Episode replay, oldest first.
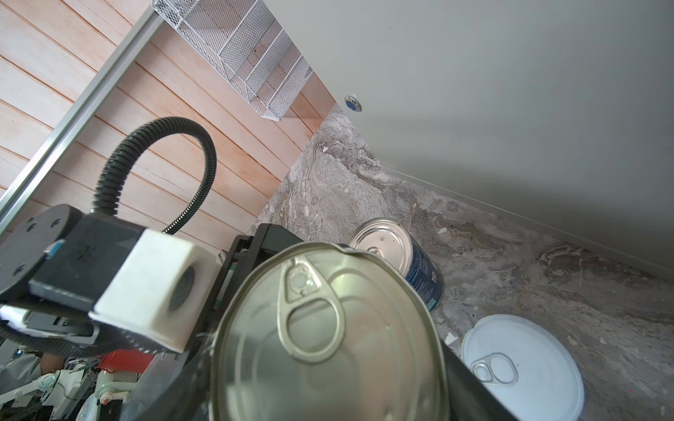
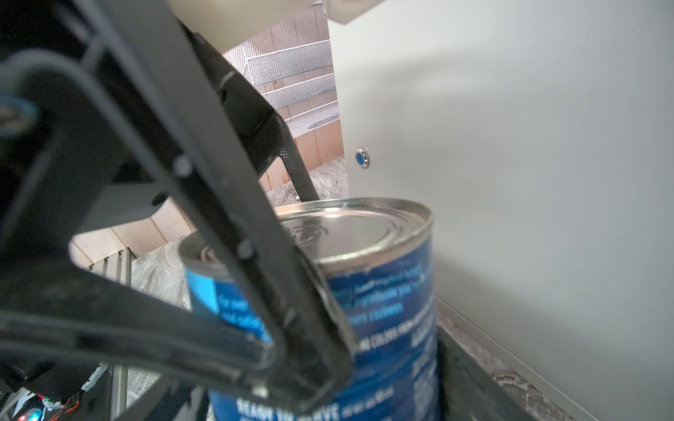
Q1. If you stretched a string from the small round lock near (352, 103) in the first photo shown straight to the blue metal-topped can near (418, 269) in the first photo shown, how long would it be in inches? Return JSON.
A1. {"result_in": 8.3}

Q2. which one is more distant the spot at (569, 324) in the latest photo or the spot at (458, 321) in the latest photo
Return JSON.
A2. {"result": "spot at (458, 321) in the latest photo"}

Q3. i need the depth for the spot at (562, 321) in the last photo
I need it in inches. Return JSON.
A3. {"result_in": 7.5}

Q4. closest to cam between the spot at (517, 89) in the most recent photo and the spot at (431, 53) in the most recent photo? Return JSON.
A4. {"result": "spot at (517, 89) in the most recent photo"}

